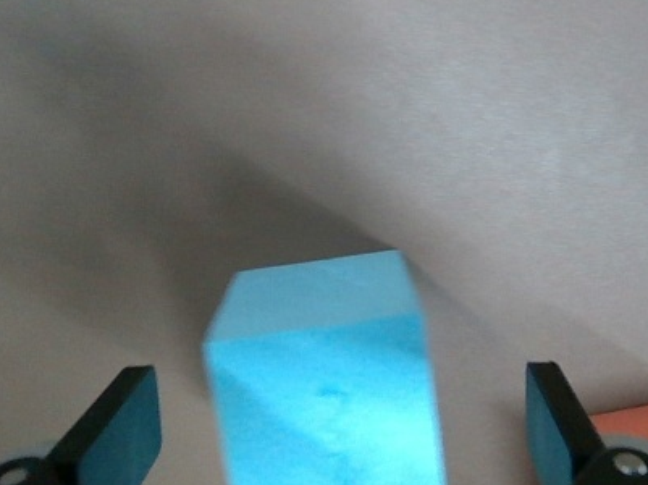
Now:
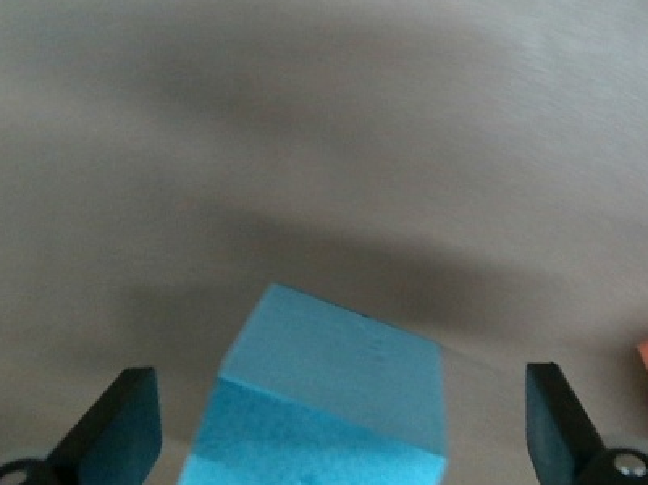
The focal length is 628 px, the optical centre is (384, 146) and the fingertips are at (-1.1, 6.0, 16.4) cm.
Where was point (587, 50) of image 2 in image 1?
[591, 178]
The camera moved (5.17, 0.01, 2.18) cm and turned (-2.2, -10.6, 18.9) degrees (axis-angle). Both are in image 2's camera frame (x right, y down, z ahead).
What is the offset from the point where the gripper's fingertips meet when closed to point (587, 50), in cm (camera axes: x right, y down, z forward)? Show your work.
Same point in image 1: (591, 178)
Lens distortion: small
Without the rotation = (591, 178) rotated by (2.2, 10.6, -18.9) degrees = (723, 61)
Disparity in x = 723 - 587 = 136 px
Pixels from centre = 723 - 384 = 339 px
Depth = (focal length × move right - pixels from centre × move ahead) / disparity = (628 × 5.17 - 339 × 2.18) / 136 = (3246.76 - 739.02) / 136 = 2507.74 / 136 = 18.4 cm
Right of the camera = (x - centre x) × depth / focal length = (587 - 384) × 18.4 / 628 = 5.9 cm
Down from the camera = (y - centre y) × depth / focal length = (50 - 146) × 18.4 / 628 = -2.8 cm
Offset = (right, down, depth) - fingertips = (5.9, -2.8, 18.4) - (-1.1, 6.0, 16.4) = (7.0, -8.8, 2.0) cm
Between the fingers? no
